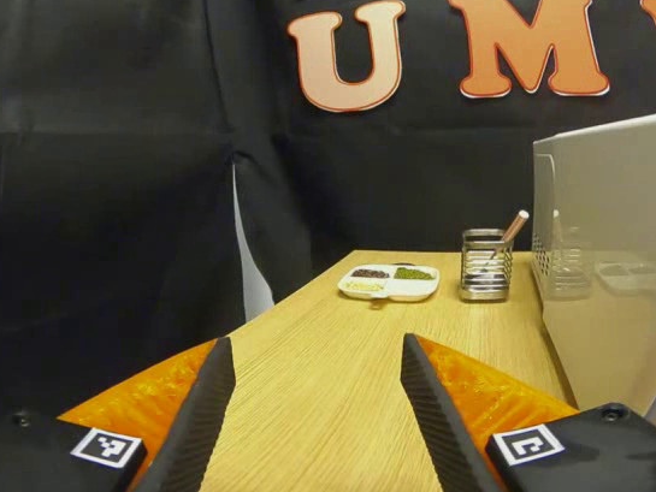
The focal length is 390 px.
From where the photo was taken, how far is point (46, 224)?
535 millimetres

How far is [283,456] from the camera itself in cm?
24.7

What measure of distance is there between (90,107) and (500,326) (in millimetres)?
798

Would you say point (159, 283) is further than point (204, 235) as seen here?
No

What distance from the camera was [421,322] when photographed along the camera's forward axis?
1.624ft

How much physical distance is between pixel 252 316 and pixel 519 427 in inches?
46.33

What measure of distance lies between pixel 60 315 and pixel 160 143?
46.9cm

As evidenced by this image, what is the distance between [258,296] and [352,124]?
0.65 meters

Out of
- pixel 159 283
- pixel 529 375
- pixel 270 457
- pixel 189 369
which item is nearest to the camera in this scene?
pixel 189 369

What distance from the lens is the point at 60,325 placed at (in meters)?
0.58

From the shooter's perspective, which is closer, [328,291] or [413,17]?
[328,291]

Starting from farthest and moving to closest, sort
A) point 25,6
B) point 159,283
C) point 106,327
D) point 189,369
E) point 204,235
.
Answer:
point 204,235 → point 159,283 → point 106,327 → point 25,6 → point 189,369

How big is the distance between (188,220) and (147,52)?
18.45 inches

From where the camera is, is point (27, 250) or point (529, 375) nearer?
point (529, 375)

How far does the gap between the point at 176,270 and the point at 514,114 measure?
0.88 m

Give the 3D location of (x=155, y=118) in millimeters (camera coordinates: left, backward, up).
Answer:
(383, -746, 309)

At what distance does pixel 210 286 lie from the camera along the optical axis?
0.98 m

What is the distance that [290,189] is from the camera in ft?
3.53

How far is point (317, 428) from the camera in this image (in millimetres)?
282

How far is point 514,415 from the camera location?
9.0 centimetres

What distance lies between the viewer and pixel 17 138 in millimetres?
458

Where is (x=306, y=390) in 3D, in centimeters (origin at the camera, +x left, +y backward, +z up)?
(1.9, -34.3, -15.7)

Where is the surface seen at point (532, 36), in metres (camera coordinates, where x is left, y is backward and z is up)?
(-0.483, -0.664, 0.512)
